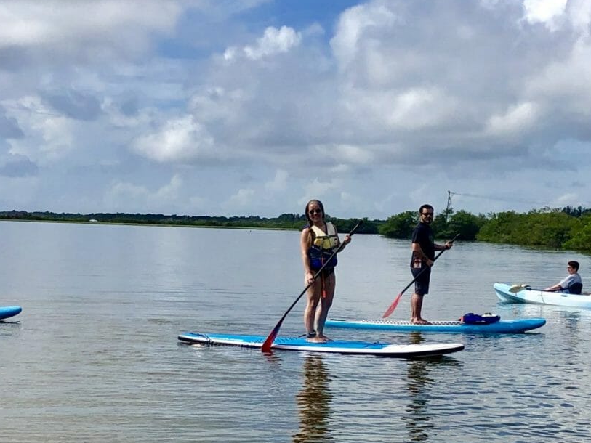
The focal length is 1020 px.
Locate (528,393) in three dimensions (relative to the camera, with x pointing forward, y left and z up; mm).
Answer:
(14550, -3342, -2471)

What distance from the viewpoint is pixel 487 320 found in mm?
22027

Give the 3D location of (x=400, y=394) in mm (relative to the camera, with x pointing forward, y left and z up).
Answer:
(14082, -1462, -2414)

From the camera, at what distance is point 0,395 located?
1320 centimetres

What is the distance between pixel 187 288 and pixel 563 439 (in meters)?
27.0

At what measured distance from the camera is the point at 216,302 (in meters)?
30.9

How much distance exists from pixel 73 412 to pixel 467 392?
5617 mm

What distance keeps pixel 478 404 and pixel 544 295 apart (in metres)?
17.8

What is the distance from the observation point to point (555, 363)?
1811cm

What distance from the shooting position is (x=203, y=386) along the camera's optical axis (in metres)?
14.3

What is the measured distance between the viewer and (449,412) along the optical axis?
1274 cm

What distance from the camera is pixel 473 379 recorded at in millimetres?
15805

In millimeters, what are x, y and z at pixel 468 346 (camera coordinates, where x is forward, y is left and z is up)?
(20308, -3450, -2515)

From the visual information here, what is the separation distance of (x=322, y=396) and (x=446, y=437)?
2.88 metres

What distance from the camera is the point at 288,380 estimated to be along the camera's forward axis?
1492cm

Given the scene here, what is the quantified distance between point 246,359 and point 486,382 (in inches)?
164

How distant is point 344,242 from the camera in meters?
17.4
